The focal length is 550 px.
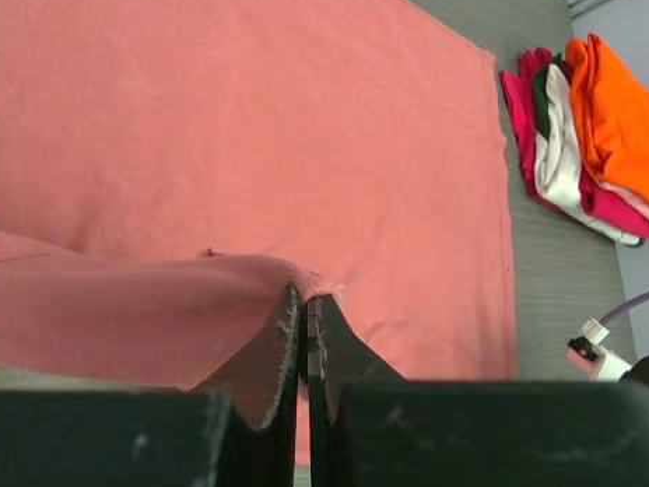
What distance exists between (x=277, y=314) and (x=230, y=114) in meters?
0.341

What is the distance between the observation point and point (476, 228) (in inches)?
24.04

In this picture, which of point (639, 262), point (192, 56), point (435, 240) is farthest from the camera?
point (639, 262)

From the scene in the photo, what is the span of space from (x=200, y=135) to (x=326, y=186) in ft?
0.401

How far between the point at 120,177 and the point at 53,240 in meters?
0.062

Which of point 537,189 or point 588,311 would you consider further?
point 588,311

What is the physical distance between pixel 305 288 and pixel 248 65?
1.178 feet

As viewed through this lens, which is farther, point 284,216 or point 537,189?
point 537,189

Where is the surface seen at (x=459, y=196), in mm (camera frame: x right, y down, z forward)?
(148, -52, 602)

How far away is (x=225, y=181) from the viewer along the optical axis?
0.417 m

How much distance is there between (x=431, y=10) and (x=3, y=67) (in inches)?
19.15

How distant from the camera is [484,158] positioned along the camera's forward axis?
25.63 inches

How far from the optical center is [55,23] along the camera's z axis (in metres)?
0.358

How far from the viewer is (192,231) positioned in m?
0.391

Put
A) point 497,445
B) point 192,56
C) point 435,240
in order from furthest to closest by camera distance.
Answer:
point 435,240 → point 192,56 → point 497,445

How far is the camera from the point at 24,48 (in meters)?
0.343

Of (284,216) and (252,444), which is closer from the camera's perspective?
(252,444)

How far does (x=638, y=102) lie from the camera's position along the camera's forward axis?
718 mm

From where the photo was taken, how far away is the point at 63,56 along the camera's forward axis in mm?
358

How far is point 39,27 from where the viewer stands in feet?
1.154

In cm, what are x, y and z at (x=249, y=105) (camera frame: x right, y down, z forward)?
(-6.1, -11.3, 44.7)

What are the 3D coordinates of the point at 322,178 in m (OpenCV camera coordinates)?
(-0.002, -0.057, 0.481)

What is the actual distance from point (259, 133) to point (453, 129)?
0.271 m
